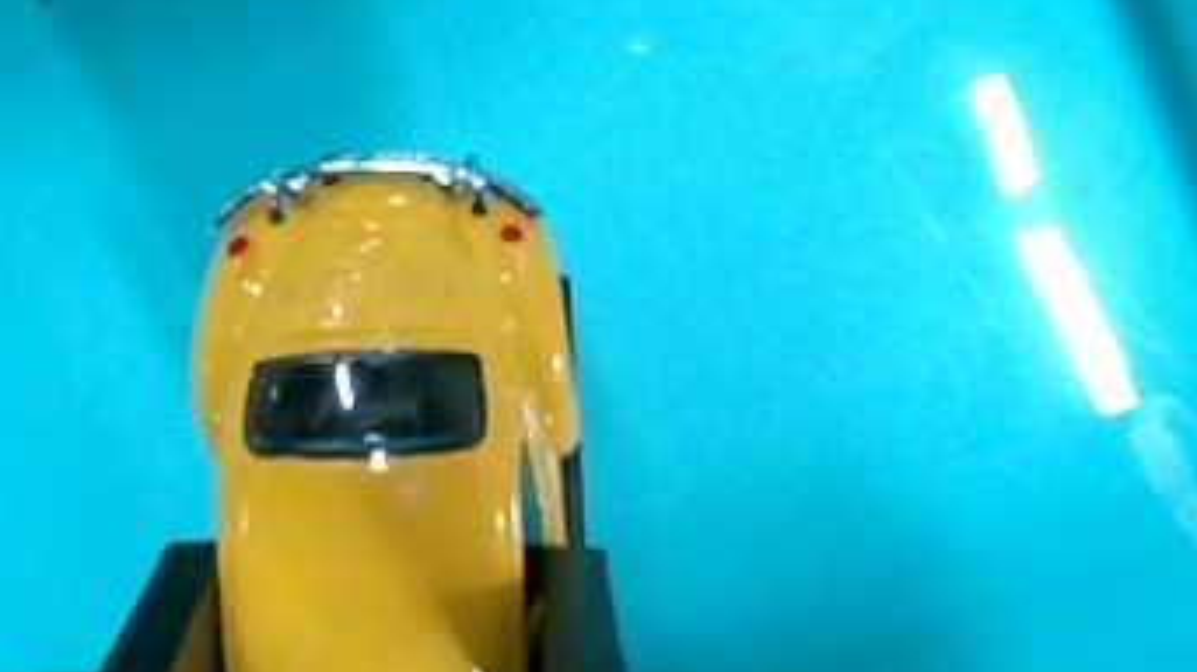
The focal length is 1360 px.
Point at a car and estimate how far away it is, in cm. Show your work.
Pixel: (383, 348)
Endpoints: (221, 577), (524, 551)
Apparent size = sqrt((524 - 221)**2 + (577 - 551)**2) = 304 px
Actual size ~ 3.4 cm
Distance from the camera = focal length * actual size / apparent size = 1360 * 3.4 / 304 = 15.2 cm
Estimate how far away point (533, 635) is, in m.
0.149
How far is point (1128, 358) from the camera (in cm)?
25.0
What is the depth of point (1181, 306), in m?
0.247
